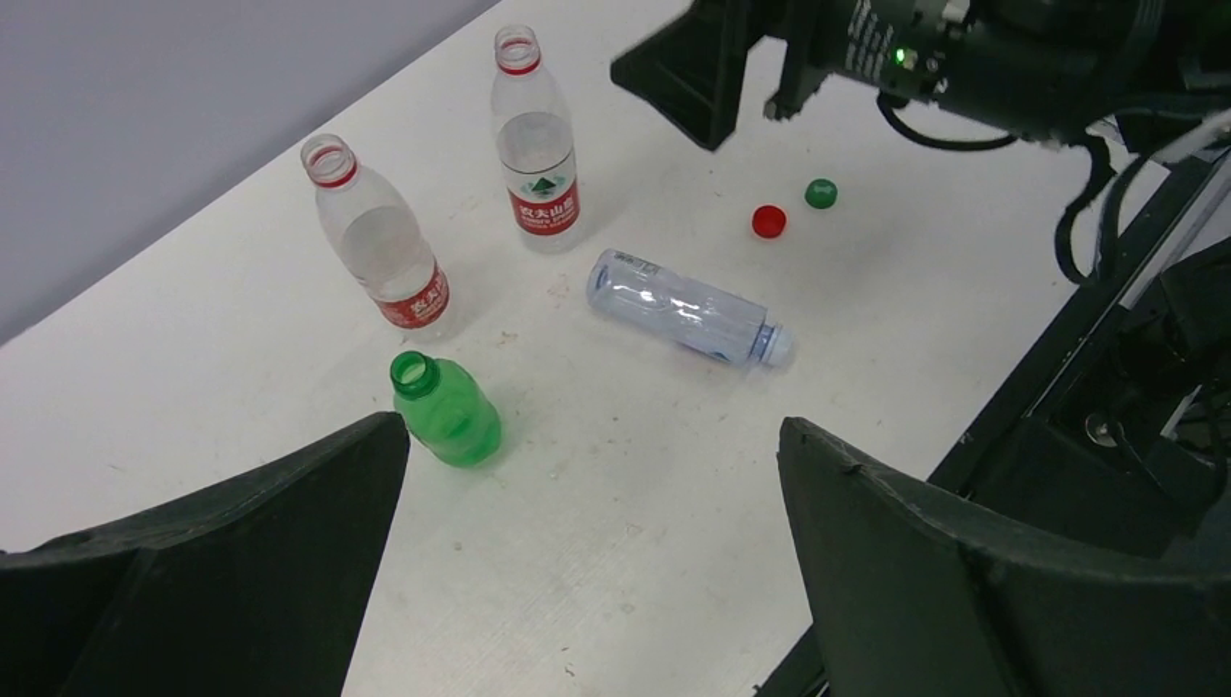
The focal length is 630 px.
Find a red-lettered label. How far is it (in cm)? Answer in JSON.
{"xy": [412, 312], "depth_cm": 51.9}
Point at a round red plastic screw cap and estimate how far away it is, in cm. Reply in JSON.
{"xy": [771, 217], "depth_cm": 61.2}
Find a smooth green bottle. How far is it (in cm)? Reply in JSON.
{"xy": [442, 405], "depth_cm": 42.3}
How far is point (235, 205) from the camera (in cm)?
65.6
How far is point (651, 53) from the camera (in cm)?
30.3
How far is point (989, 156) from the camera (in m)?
0.643
